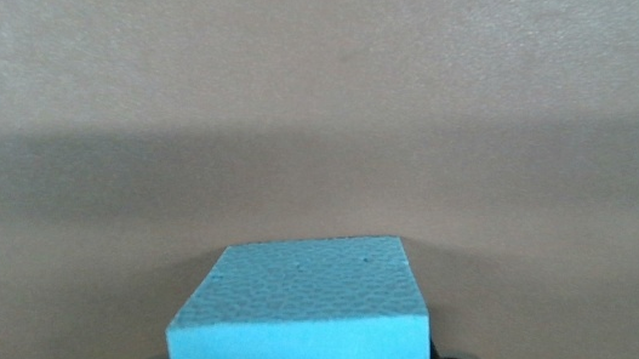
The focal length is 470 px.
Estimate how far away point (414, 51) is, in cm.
15.4
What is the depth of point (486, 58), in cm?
15.5
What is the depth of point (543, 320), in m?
0.165
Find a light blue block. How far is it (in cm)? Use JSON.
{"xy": [323, 312], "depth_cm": 10.4}
